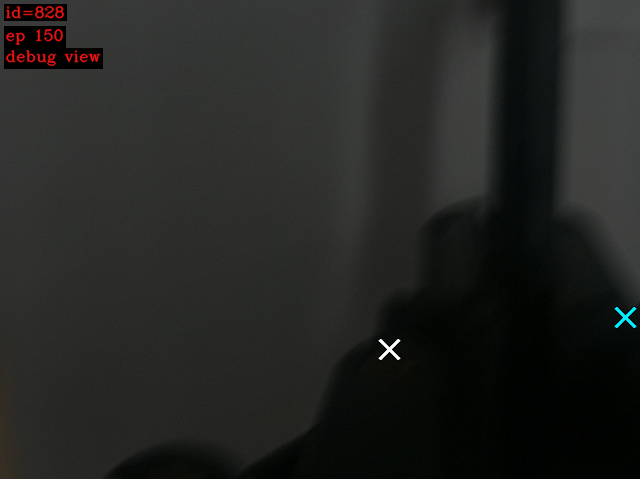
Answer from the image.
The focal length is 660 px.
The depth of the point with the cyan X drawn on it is 7.4 centimetres.
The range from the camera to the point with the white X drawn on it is 7.7 centimetres.
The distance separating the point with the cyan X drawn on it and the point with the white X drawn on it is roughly 2.9 centimetres.
